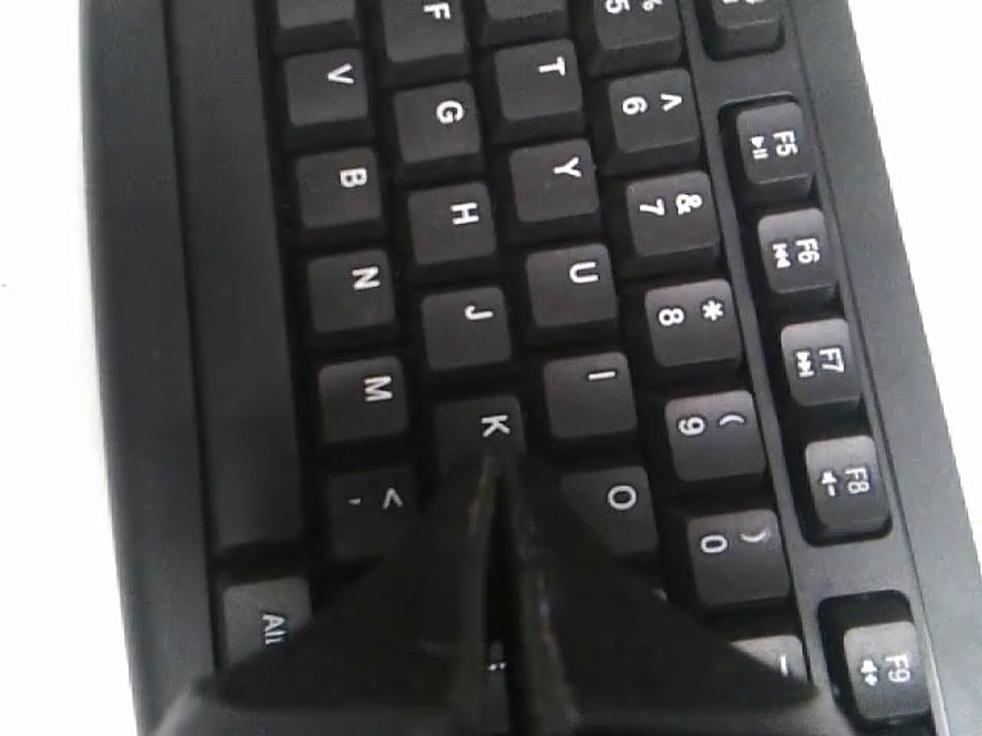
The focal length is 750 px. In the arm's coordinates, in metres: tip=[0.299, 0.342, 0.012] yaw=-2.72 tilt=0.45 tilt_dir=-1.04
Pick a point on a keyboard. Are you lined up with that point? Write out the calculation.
Keyboard: at (462, 215)
Where the gripper would land: (500, 541)
Gap right in the image ≈ -0.008 m
Gap up in the image ≈ 0.056 m
Image right, in the arm's axes = (cos(yaw), sin(yaw)) = (cos(-2.72), sin(-2.72)) = (-0.912, -0.409)
Image up, in the arm's axes = (-sin(yaw), cos(yaw)) = (0.409, -0.912)
Move = gap right × image right + gap up × image up = -0.008 × (-0.912, -0.409) + 0.056 × (0.409, -0.912) = (0.030, -0.048) m
Target = tip + move = (0.299, 0.342) + (0.030, -0.048) = (0.329, 0.294) m
Length of the move = √(0.030² + (-0.048)²) = 0.057 m
Lined up (within 0.02 m)? 0.057 ≥ 0.02, so no
